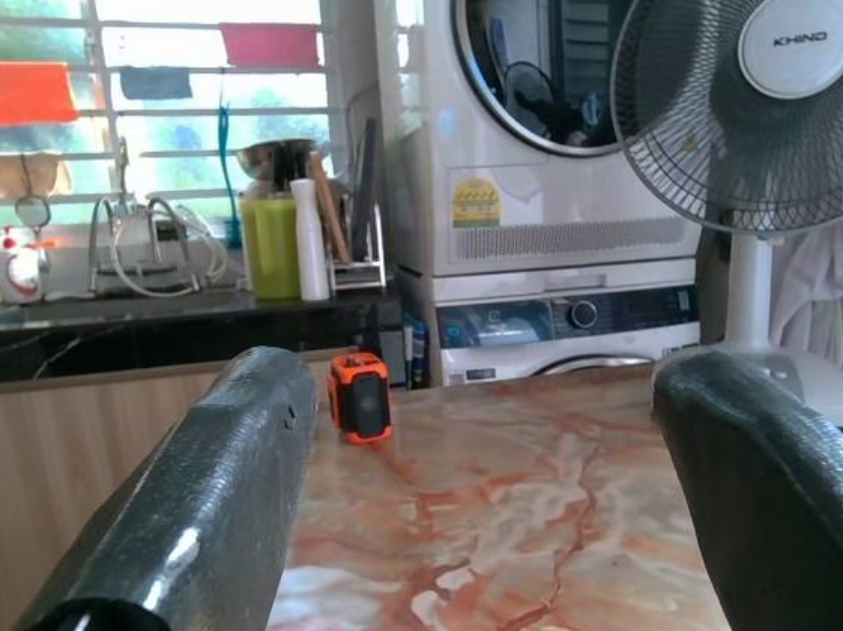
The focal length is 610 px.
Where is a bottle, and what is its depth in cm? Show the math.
Location: (314, 284)
Edges: (304, 178), (316, 301)
Size in the image = √((316 − 304)² + (301 − 178)²) = 124 px
Actual size ≈ 23.0 cm
Distance = focal length × actual size ÷ size in the image = 610 × 23.0 ÷ 124 = 113.1 cm
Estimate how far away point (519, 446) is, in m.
0.669
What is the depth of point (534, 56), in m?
1.090
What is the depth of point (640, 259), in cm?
115.7
